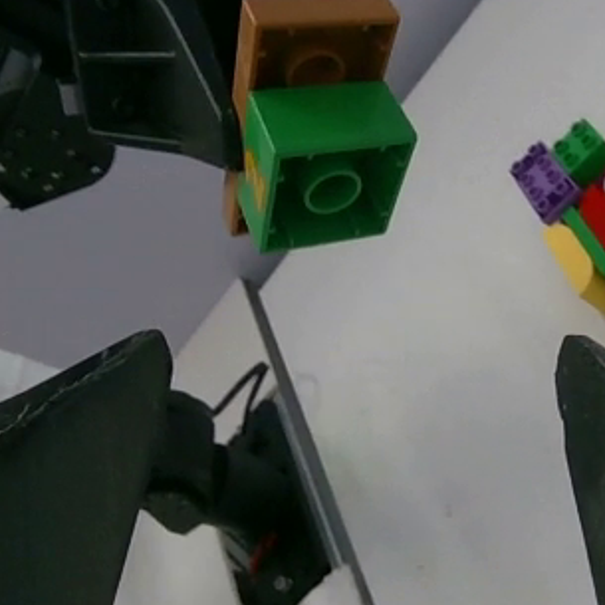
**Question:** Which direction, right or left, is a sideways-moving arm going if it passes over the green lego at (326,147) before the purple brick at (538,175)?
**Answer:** right

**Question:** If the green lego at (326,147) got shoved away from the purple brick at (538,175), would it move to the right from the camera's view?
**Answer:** no

